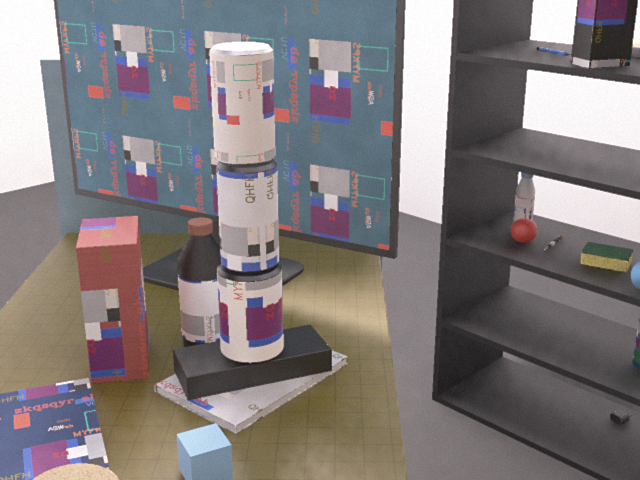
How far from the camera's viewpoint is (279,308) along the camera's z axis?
952 millimetres

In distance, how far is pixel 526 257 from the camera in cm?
190.1

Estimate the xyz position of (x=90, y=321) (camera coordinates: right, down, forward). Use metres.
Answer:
(-0.266, 0.095, 0.966)

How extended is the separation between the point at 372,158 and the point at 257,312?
29.0cm

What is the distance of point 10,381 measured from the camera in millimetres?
1002

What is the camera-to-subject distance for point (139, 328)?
3.219ft

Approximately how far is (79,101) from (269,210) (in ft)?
1.876

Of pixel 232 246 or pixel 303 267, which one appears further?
pixel 303 267

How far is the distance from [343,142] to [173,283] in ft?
1.129

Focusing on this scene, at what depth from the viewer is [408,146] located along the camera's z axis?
11.393 ft

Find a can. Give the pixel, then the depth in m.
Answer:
(243, 103), 0.856 m

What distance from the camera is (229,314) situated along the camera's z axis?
36.91 inches

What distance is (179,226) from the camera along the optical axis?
4.823ft

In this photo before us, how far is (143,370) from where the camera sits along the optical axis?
100.2cm

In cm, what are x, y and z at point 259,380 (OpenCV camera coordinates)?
(-7.0, 16.3, 96.8)

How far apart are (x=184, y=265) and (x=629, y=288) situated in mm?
1084

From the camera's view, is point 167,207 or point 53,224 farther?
point 53,224

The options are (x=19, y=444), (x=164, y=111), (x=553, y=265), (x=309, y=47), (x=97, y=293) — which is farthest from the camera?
(x=553, y=265)
